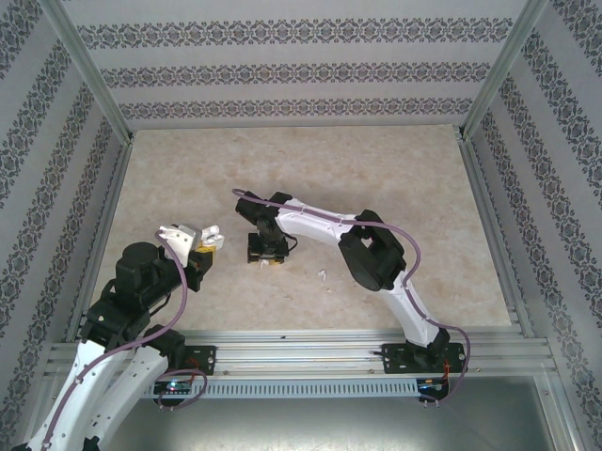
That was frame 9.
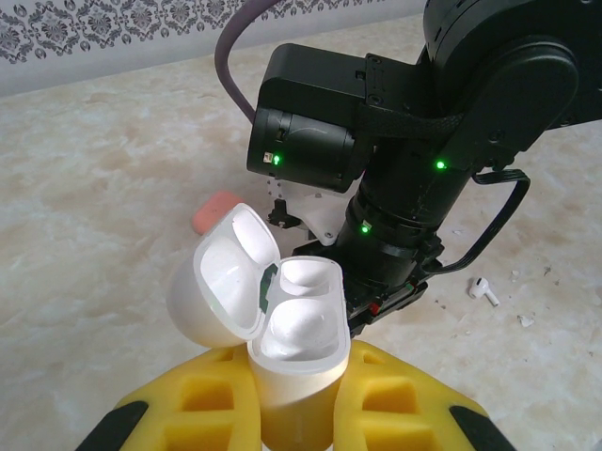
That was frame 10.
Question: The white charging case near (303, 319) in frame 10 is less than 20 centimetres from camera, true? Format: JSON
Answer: {"estimate": true}

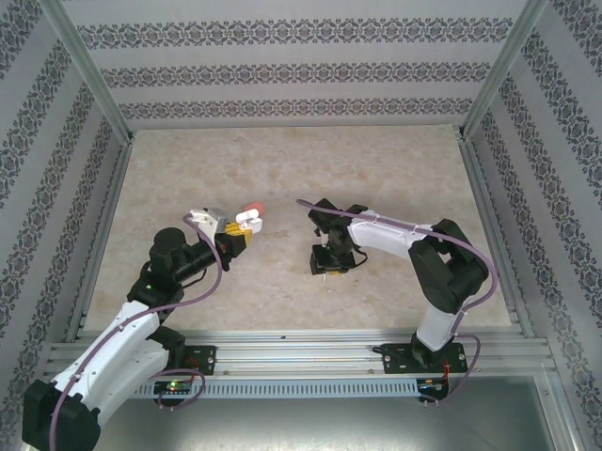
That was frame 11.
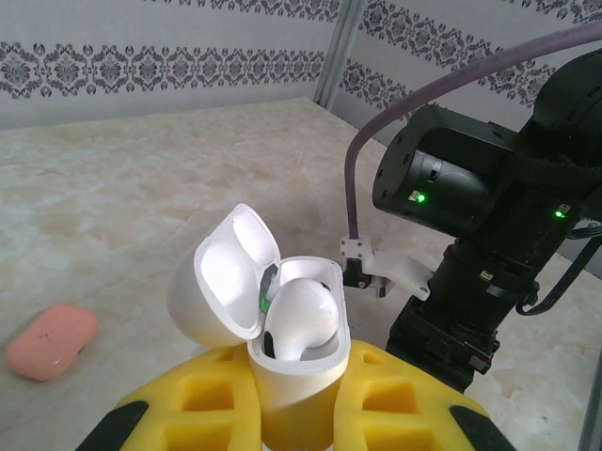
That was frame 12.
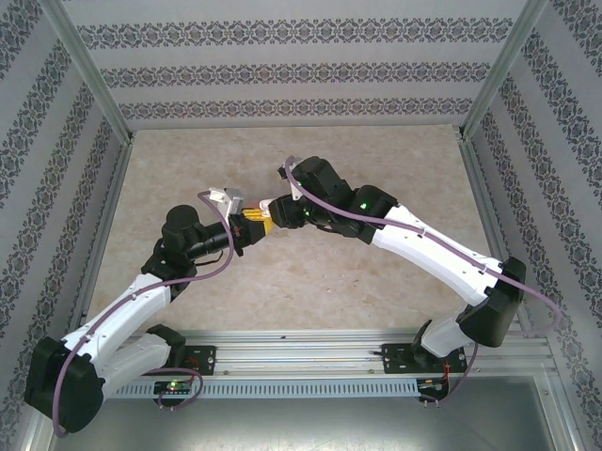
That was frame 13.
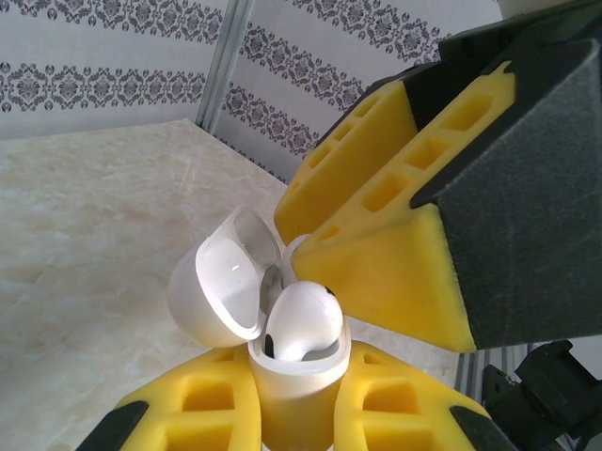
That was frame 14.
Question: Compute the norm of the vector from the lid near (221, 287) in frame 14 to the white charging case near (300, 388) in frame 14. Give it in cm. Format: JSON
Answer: {"estimate_cm": 2.5}

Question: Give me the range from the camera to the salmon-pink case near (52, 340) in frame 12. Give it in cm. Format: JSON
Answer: {"estimate_cm": 27.2}

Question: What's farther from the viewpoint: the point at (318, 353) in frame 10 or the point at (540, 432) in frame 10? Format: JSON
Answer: {"estimate": "point at (540, 432) in frame 10"}

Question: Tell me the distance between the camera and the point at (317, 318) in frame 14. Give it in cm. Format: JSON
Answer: {"estimate_cm": 7.3}

